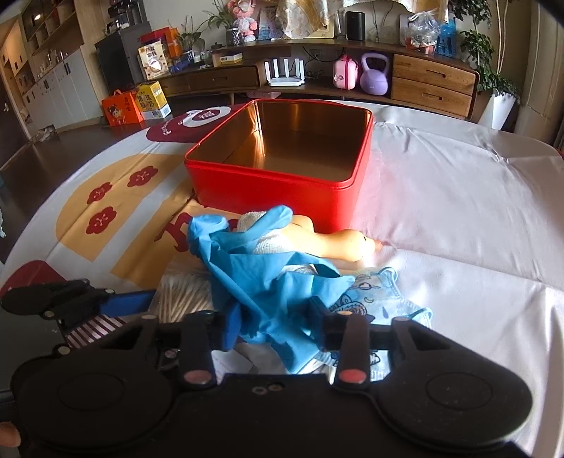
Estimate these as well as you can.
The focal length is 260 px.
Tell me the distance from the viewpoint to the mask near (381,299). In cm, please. 16.3cm
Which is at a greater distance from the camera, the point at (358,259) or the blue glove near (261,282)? the point at (358,259)
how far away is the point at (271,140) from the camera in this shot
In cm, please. 39.3cm
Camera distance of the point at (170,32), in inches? 60.7in
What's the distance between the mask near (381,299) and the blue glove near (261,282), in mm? 85mm
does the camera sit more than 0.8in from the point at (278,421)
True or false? true
